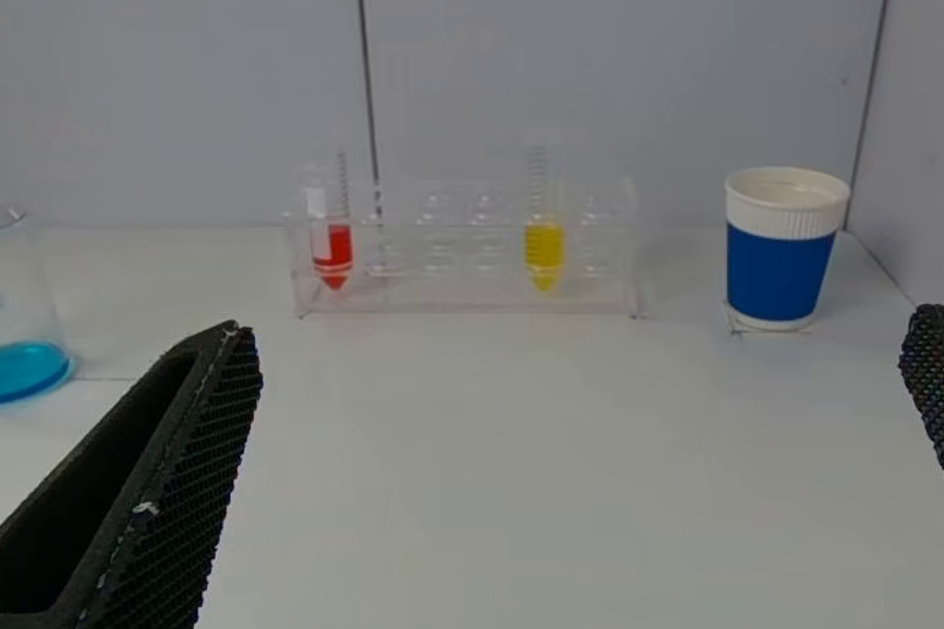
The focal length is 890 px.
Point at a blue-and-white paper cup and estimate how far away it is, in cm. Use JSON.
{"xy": [782, 198], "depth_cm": 58.8}
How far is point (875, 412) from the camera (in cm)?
50.7
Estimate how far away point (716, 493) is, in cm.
44.3
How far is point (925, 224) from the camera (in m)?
0.603
